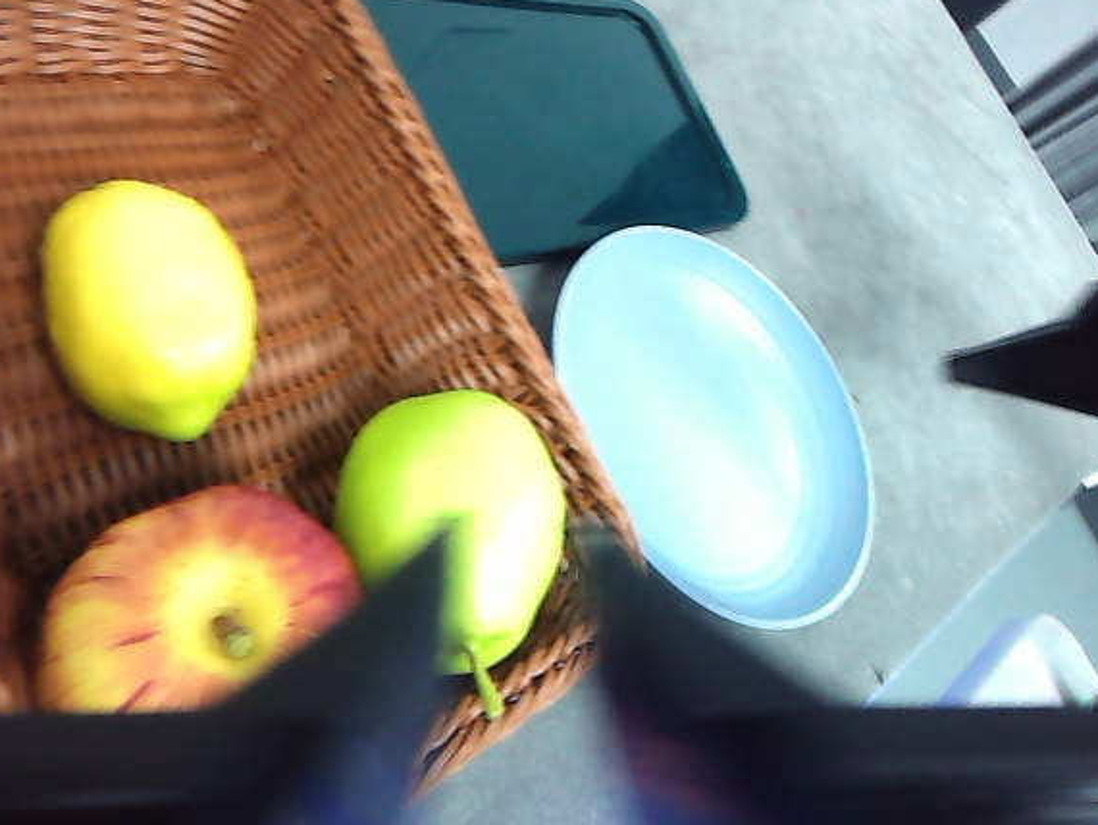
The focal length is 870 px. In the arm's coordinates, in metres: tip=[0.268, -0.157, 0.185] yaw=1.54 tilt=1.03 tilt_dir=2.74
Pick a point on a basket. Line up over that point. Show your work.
Basket: pixel (372, 189)
Spot straight below the gripper: (217, 730)
Gap right in the image ≈ 0.010 m
Gap up in the image ≈ 0.182 m
Image right, in the arm's axes = (cos(yaw), sin(yaw)) = (cos(1.54), sin(1.54)) = (0.031, 1.000)
Image up, in the arm's axes = (-sin(yaw), cos(yaw)) = (-1.000, 0.031)
Move = gap right * image right + gap up * image up = 0.010 * (0.031, 1.000) + 0.182 * (-1.000, 0.031) = (-0.182, 0.016) m
New position = tip + move = (0.268, -0.157) + (-0.182, 0.016) = (0.086, -0.141) m
Distance to move = sqrt((-0.182)^2 + 0.016^2) = 0.183 m
Lined up to begin with (within 0.02 m)? 0.183 >= 0.02, so no
